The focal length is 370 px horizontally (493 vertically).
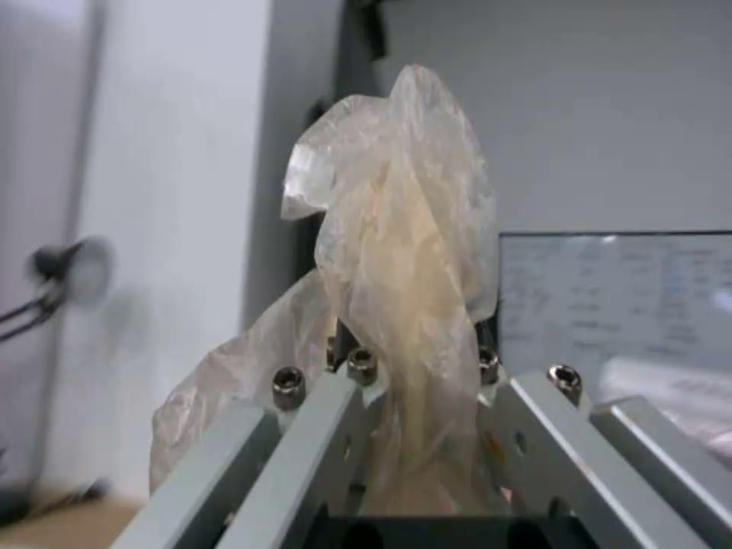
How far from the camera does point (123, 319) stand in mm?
940

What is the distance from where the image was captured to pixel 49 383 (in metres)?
0.951

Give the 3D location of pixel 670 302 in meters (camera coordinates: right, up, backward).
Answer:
(2.009, -0.149, -2.440)

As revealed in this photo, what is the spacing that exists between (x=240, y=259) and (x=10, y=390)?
26.03 inches

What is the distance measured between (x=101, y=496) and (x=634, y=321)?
292.4 centimetres

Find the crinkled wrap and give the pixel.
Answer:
(404, 252)

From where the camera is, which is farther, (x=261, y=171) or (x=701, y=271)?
(x=701, y=271)

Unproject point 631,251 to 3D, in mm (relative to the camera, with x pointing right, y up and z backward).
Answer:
(1802, 110, -2517)

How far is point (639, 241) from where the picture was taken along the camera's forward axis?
2.493 m

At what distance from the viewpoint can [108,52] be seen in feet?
3.400

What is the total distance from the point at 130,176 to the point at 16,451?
1.925 ft

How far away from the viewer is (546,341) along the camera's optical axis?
8.559ft

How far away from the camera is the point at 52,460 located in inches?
36.94

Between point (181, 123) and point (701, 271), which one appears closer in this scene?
point (181, 123)

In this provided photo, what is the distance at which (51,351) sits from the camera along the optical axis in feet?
3.121

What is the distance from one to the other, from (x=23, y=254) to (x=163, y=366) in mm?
470

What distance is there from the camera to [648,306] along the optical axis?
2469mm
